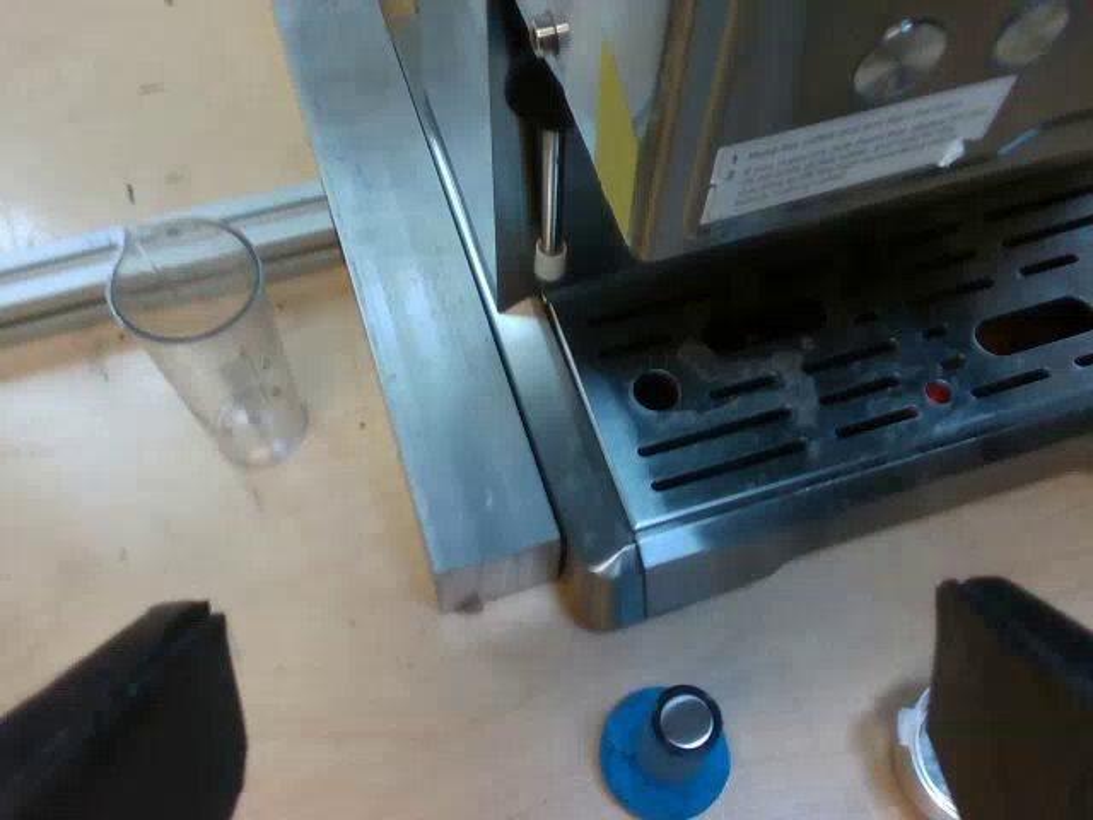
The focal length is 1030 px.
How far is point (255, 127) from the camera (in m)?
0.545
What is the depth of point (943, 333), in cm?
43.8
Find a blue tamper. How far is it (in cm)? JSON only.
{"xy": [666, 752], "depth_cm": 35.3}
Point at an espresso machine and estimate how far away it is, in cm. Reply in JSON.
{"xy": [803, 427], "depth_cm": 41.5}
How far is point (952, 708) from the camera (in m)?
0.116
